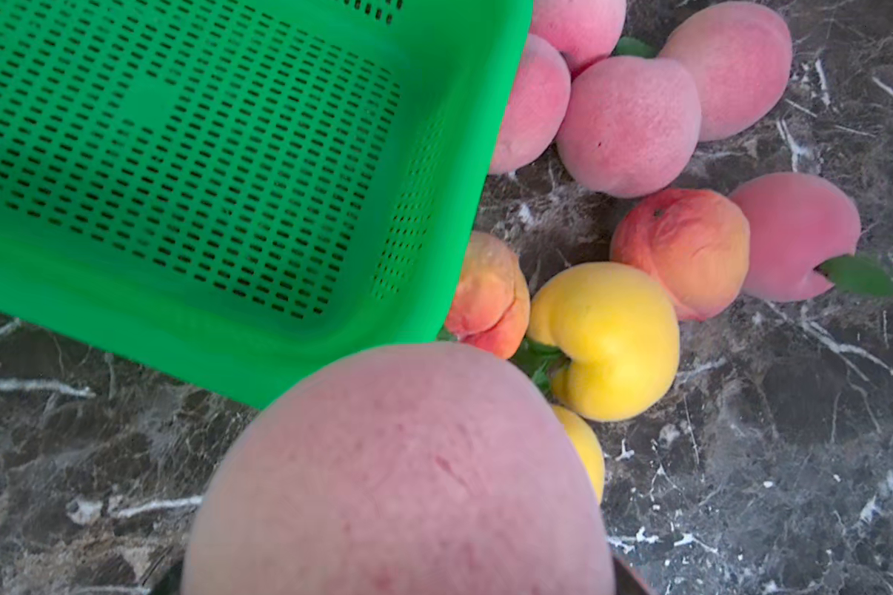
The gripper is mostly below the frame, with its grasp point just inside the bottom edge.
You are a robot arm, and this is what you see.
Question: What left-right shift would put the TCP in line with the green basket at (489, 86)? No need to be exact.
Answer: 0.05 m right

Question: You're looking through the wrist camera. How would you move to aim straight at the pink peach? No need to be exact.
Answer: 0.00 m right, then 0.03 m up

Question: Forward gap along the gripper's pointing direction between gripper tips and the green basket? No need to be exact.
Answer: approximately 0.19 m

Question: What's the z-distance of the pink peach from the camera? No need to be exact.
Answer: approximately 0.07 m

